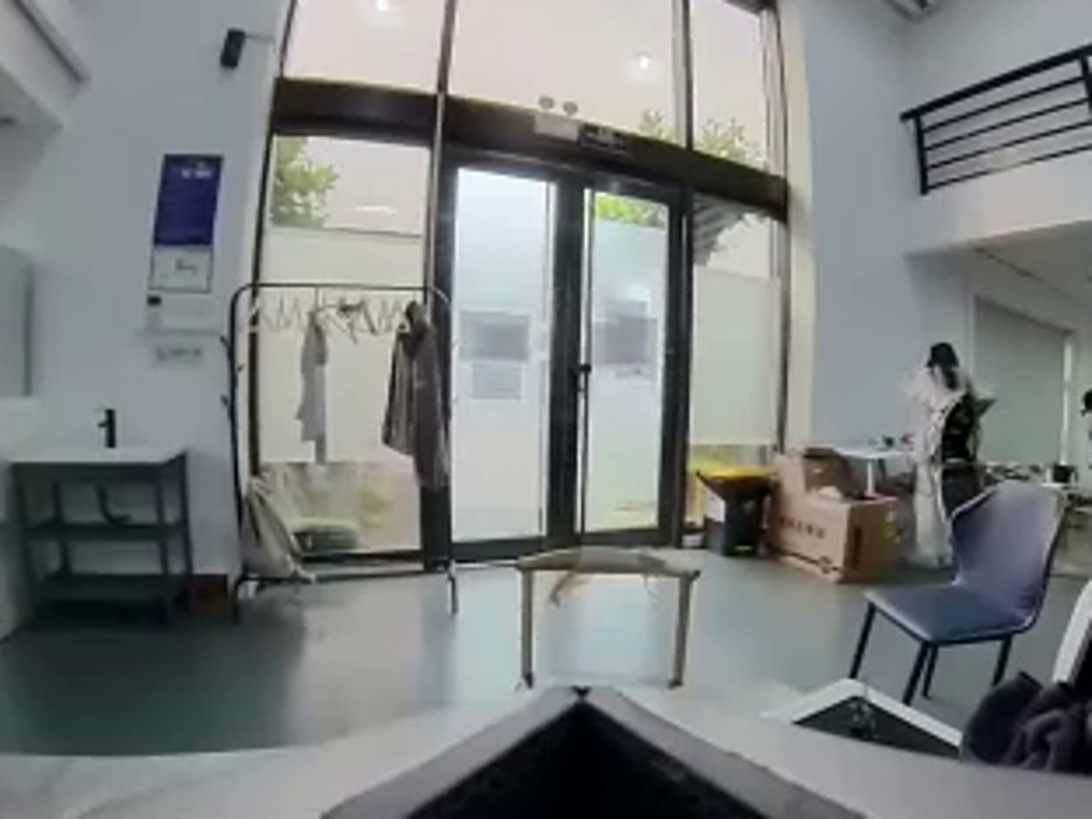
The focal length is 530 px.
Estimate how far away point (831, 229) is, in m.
3.354
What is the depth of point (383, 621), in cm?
214.3
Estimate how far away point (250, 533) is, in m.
2.087
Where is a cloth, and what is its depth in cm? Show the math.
Pixel: (411, 397)
Opposite edges: (414, 306), (414, 467)
Apparent size = 467 - 306 = 161 px
Actual size: about 71.9 cm
Distance = focal length * actual size / apparent size = 530 * 71.9 / 161 = 236.7 cm
